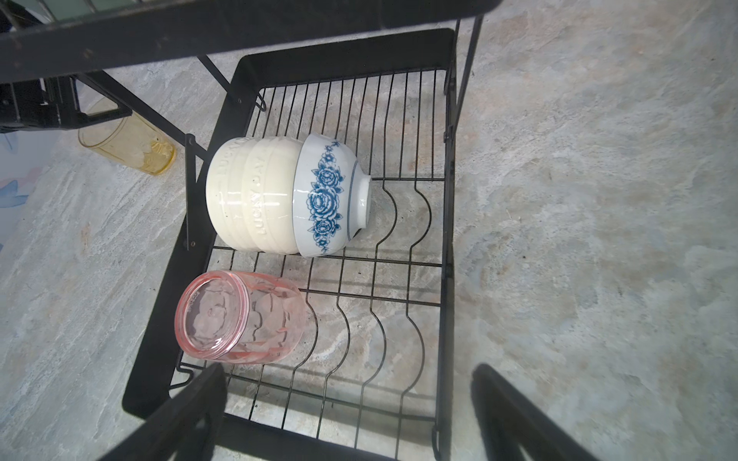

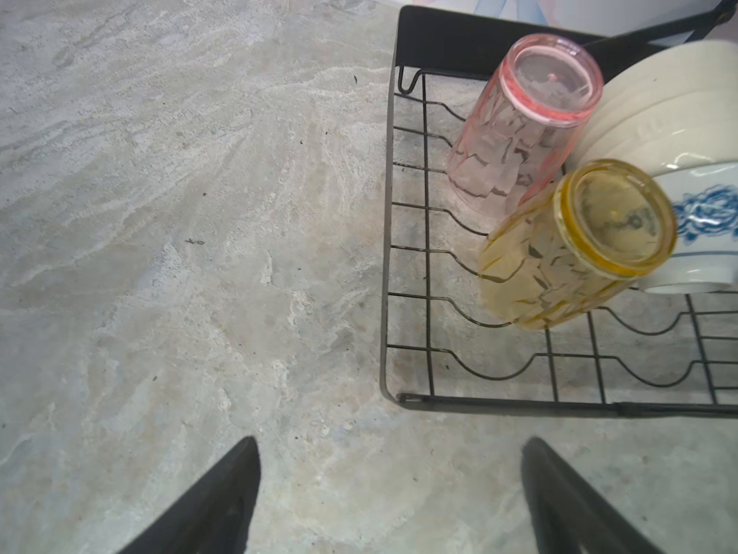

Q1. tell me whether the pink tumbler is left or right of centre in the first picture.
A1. left

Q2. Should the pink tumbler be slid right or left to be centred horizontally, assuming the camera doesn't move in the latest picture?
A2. left

